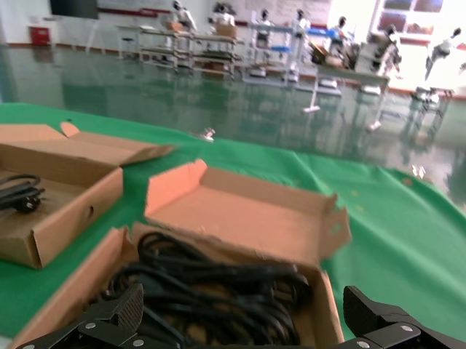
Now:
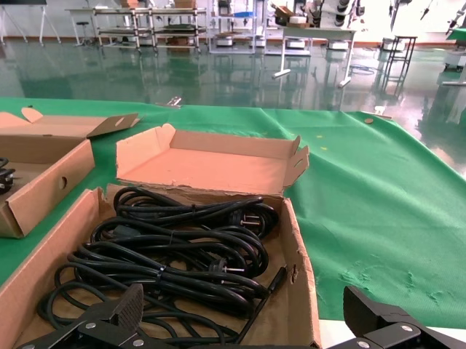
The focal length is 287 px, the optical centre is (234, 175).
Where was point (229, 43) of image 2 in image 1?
[263, 74]
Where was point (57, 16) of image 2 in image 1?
[106, 30]
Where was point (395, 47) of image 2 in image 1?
[430, 98]
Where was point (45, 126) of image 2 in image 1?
[80, 143]
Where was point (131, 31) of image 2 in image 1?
[170, 52]
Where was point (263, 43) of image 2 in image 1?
[296, 78]
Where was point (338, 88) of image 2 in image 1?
[366, 131]
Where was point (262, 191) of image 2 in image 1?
[296, 256]
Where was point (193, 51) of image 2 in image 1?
[226, 77]
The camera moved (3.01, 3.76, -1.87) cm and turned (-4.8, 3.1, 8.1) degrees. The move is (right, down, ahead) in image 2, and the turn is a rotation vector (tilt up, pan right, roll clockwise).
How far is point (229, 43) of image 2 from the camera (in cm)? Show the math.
In image 1: (263, 74)
Lens distortion: small
Without the rotation = (263, 74) rotated by (4.8, -3.1, -8.1) degrees = (231, 44)
Parallax in x = 231 - 229 = 2 px, too small to triangulate
Depth by eye ≈ 476.2 cm
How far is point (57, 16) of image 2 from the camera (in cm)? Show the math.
In image 1: (106, 30)
Lens distortion: small
Without the rotation = (106, 30) rotated by (4.8, -3.1, -8.1) degrees = (58, 16)
Parallax in x = 58 - 57 = 1 px, too small to triangulate
Depth by eye ≈ 509.9 cm
